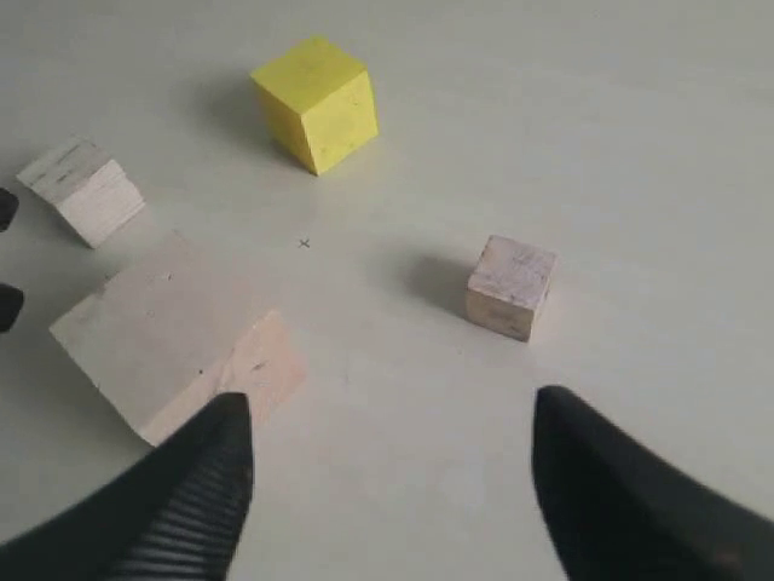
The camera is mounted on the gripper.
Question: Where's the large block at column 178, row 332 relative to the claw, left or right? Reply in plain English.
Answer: To bring the tool in line with the large block at column 178, row 332, nudge it left.

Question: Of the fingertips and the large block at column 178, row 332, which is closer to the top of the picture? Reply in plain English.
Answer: The large block at column 178, row 332 is closer to the top edge than the fingertips.

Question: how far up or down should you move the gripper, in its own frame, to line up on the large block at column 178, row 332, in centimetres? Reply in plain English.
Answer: The TCP, moving up or down in the gripper frame to center on the large block at column 178, row 332, needs to go 5.3 centimetres down.

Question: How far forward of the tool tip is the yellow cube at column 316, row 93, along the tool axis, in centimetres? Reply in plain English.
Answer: The gripper's remaining advance to be level with the yellow cube at column 316, row 93 is 31.0 centimetres.

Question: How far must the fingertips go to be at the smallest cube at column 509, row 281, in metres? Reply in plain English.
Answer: The distance separating the smallest cube at column 509, row 281 from the fingertips is 0.213 metres.

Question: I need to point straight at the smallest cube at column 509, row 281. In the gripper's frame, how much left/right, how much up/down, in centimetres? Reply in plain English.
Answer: To line the gripper up with the smallest cube at column 509, row 281 in its own frame, it should move 6.8 centimetres to the right and 4.6 centimetres down.

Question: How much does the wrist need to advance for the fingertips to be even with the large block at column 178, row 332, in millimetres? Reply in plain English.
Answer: In the gripper's forward direction, the gap from the tips to the large block at column 178, row 332 measures 152 millimetres.

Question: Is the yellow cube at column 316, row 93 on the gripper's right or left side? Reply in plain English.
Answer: To grasp the yellow cube at column 316, row 93, the jaws have to slide left.

